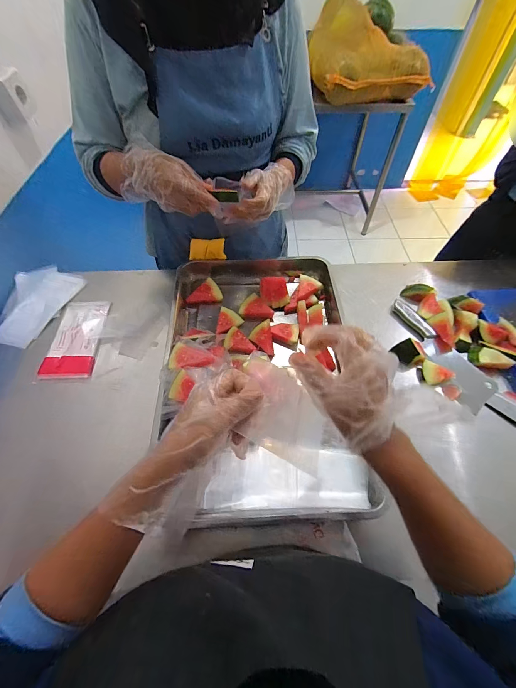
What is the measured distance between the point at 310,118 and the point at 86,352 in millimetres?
727

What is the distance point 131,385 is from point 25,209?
606mm

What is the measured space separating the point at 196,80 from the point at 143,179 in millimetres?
225

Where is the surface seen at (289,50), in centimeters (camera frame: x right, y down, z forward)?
(6.1, -56.7, 54.6)

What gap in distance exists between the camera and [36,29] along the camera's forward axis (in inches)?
31.37

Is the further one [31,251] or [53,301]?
[31,251]

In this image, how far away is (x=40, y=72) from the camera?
83.6 cm

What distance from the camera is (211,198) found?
19.31 inches

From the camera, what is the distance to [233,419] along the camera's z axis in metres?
0.297

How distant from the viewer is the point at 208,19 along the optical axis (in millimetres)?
502

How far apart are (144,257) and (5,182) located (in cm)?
44.9

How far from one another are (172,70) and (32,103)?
0.653 metres

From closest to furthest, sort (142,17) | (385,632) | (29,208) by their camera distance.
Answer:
(385,632), (142,17), (29,208)

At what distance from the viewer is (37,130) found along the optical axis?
0.858m

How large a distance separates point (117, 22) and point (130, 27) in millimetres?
22

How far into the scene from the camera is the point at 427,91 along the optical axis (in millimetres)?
1539

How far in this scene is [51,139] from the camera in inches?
35.81

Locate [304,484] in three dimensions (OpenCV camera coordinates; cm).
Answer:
(8.0, 24.2, 48.6)

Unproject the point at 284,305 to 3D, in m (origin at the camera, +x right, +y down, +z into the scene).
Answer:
(0.064, -0.095, 0.694)

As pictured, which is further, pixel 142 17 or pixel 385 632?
pixel 142 17

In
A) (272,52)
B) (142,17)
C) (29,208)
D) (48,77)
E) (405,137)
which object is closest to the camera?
(142,17)

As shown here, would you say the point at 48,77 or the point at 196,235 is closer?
the point at 196,235

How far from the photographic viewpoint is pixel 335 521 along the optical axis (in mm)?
463
